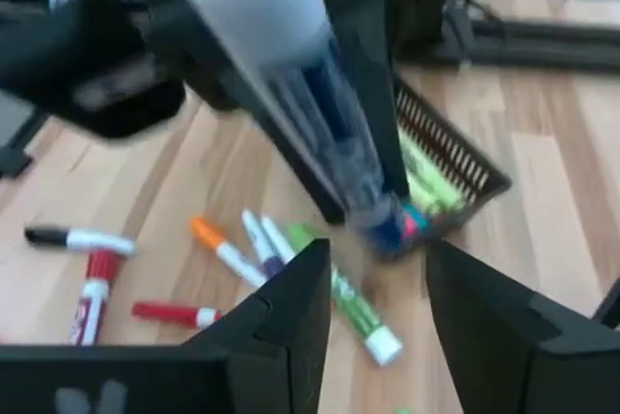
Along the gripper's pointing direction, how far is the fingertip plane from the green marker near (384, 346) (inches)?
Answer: 4.6
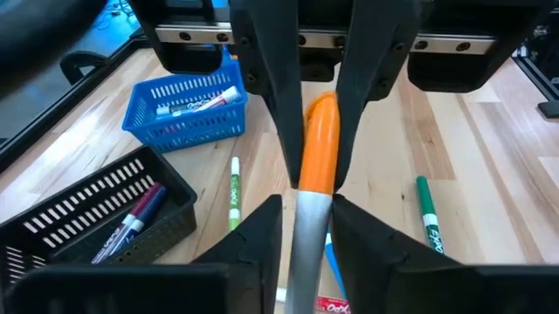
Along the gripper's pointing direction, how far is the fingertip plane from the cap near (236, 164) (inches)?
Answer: 8.5
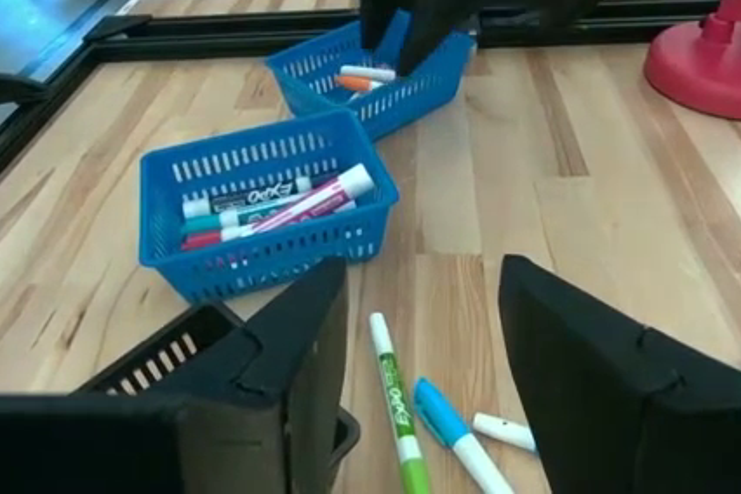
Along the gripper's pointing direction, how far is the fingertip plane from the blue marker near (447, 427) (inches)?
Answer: 4.8
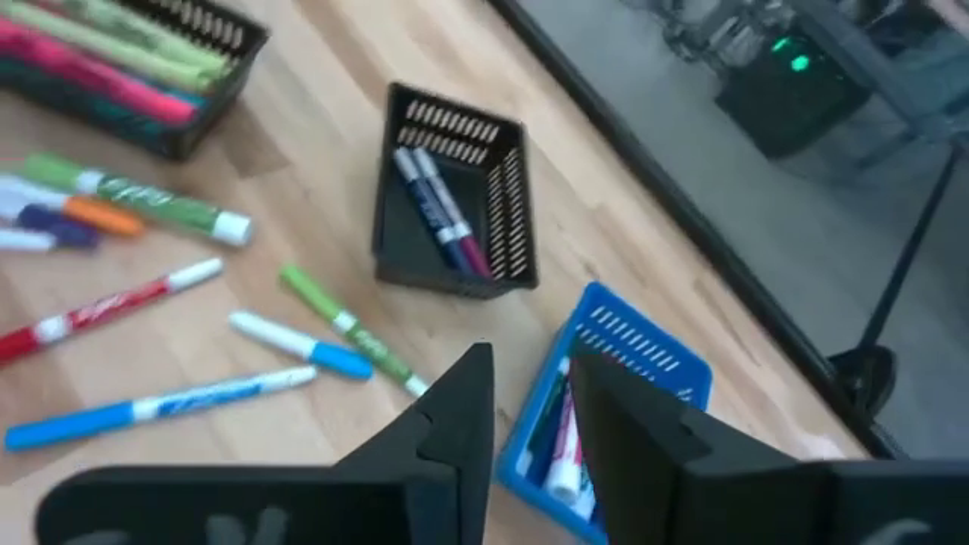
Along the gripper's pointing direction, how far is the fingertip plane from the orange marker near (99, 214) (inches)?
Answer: 6.9
